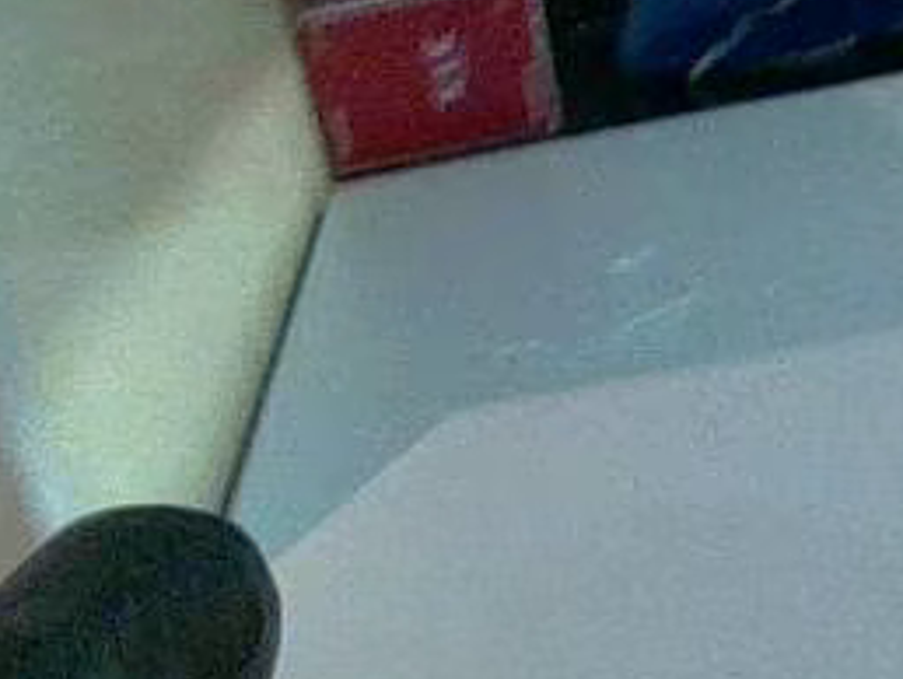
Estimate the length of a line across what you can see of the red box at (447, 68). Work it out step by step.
True size ≈ 13.0 cm
Edge pixels: (317, 96), (546, 48)
Size in pixels = √((546 − 317)² + (96 − 48)²) = 234 px
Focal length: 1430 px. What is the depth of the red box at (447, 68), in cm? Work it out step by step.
Distance = focal length × true size / size in pixels = 1430 × 13.0 / 234 = 79.4 cm
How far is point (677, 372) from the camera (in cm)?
49.1
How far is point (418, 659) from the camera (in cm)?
35.7
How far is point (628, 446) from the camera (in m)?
0.447
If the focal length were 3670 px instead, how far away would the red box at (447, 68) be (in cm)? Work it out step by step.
Distance = focal length × true size / size in pixels = 3670 × 13.0 / 234 = 203.9 cm
